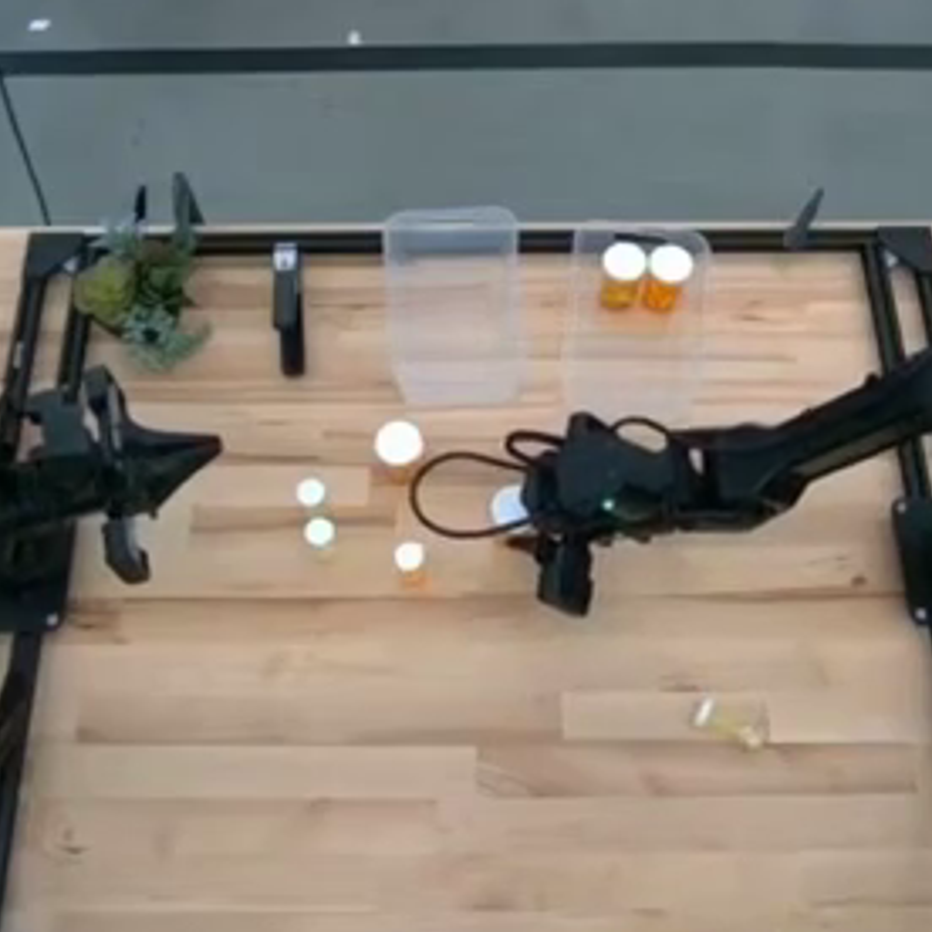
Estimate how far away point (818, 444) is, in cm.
77.5
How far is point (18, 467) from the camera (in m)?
0.84
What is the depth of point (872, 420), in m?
0.74
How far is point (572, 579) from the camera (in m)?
0.93
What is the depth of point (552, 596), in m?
0.92
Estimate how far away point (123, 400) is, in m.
0.93
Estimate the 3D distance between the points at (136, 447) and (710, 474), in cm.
46.1
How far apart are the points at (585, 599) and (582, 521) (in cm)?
7.1
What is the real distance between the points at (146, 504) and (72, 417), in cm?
9.4
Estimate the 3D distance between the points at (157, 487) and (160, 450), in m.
0.03
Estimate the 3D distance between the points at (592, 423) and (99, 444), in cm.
42.8
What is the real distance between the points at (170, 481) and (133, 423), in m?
0.06
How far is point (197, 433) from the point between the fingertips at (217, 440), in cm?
1.7
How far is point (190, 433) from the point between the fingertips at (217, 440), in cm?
2.2
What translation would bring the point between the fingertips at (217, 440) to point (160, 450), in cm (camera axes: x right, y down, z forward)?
-4.8, 0.8, 0.3
